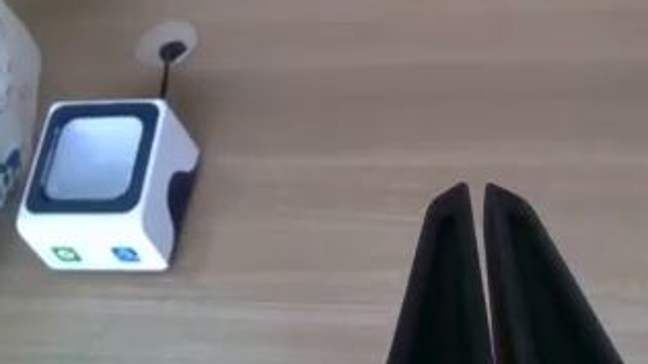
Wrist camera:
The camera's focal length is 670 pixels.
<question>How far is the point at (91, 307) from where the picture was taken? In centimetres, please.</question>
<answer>50 centimetres</answer>
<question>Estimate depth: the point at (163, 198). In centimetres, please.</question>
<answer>51 centimetres</answer>
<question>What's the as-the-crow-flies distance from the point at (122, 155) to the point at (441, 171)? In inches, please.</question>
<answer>9 inches</answer>
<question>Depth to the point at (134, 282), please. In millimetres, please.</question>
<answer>506 millimetres</answer>
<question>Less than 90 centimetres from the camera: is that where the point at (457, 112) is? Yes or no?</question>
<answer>yes</answer>
